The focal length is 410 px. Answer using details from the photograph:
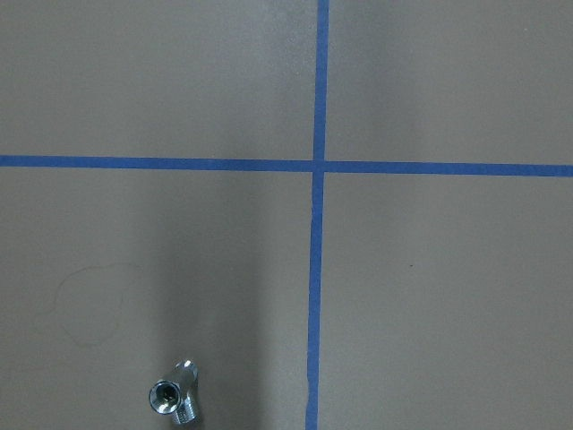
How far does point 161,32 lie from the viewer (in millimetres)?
369

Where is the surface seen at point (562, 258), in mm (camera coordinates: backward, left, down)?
(-351, -235, 38)

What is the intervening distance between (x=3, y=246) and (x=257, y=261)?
0.754ft

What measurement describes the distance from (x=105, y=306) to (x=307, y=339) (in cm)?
18.0

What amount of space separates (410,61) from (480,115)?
0.249ft

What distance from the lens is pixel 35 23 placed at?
374 millimetres

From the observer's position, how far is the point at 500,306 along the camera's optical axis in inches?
13.83

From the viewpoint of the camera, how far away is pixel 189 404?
1.065 ft

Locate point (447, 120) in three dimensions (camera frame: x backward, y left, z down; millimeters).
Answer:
(-357, -139, -80)

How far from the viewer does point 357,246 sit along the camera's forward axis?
0.357m

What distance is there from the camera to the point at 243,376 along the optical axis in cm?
35.8

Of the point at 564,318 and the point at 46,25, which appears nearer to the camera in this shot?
the point at 564,318

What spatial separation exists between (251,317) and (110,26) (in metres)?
0.289

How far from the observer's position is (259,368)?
1.172 ft

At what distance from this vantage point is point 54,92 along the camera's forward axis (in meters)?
0.371
